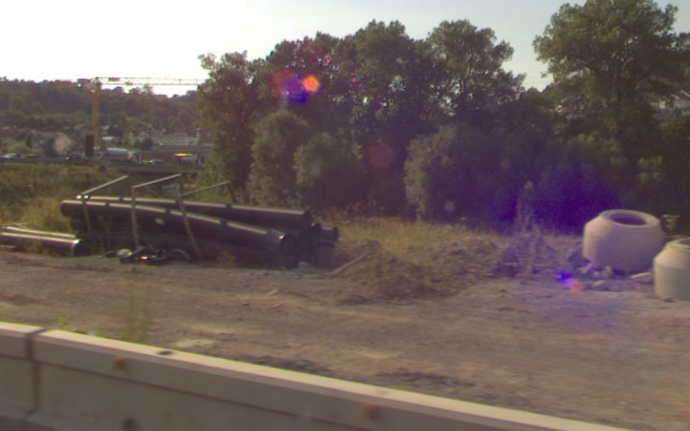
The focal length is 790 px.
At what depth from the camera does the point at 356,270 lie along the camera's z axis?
12.4m

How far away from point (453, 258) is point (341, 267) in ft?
6.76

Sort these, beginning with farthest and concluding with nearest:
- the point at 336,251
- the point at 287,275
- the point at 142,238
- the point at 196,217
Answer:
the point at 142,238
the point at 196,217
the point at 336,251
the point at 287,275

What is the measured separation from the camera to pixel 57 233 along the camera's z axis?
17818mm

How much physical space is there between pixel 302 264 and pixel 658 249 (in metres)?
5.88

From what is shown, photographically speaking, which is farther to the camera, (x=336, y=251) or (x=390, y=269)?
(x=336, y=251)

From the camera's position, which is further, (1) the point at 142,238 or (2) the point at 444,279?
(1) the point at 142,238

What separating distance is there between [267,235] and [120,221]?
4287mm

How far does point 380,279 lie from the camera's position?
11950 mm

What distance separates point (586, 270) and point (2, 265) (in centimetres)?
997

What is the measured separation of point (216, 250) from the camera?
15241 mm

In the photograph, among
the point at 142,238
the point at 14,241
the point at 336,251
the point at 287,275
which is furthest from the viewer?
the point at 14,241

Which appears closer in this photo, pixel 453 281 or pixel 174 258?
pixel 453 281

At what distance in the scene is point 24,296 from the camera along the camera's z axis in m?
11.2

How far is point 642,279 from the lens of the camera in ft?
37.7

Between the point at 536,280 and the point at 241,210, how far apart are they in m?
5.84

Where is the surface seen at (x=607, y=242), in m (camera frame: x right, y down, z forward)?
(4.10, 0.41, 12.09)

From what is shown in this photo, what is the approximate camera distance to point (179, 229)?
51.6ft

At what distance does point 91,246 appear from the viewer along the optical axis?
16589 mm

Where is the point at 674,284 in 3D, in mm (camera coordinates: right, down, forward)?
(4478, 914, 10475)

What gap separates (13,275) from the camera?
13.2 meters

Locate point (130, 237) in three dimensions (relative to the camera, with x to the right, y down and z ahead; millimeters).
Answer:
(-4292, 384, 16719)

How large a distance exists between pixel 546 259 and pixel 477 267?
3.79 feet
